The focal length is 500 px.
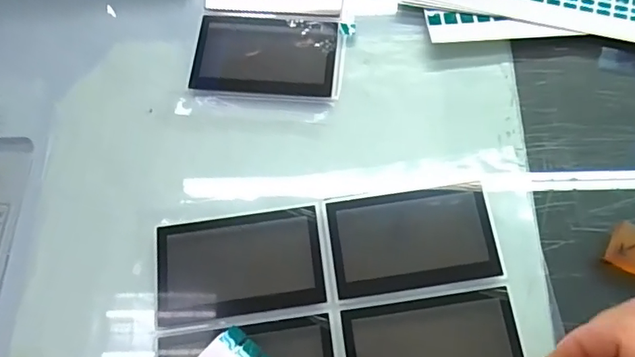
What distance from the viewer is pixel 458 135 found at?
28.7cm

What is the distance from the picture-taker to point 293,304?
0.25 meters

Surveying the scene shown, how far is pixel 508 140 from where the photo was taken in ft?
0.93

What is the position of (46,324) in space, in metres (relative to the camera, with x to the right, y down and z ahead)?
(-0.138, 0.075, 0.264)

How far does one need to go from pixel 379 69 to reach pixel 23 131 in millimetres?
214

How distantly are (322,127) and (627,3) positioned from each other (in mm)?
206

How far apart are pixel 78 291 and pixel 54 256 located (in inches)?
0.95

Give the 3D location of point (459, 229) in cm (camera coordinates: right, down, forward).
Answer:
(7.6, 2.7, 26.1)

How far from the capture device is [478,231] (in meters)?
0.26

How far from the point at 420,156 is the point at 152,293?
0.16m

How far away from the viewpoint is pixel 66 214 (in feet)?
0.94

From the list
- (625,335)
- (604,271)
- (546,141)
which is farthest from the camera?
(546,141)

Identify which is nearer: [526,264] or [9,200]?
[526,264]

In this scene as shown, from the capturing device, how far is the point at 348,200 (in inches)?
10.70

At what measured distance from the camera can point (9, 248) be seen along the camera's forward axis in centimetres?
28.2

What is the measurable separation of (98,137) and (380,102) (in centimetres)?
16.6

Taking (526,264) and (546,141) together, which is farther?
(546,141)

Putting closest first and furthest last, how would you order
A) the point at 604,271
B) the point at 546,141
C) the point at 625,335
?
the point at 625,335
the point at 604,271
the point at 546,141

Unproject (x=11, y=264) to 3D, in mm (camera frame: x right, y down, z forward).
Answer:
(-163, 46, 278)

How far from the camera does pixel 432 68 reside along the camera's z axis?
0.31m

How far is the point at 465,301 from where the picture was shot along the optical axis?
0.814 ft

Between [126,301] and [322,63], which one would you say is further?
[322,63]

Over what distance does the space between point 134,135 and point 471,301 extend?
21.2cm
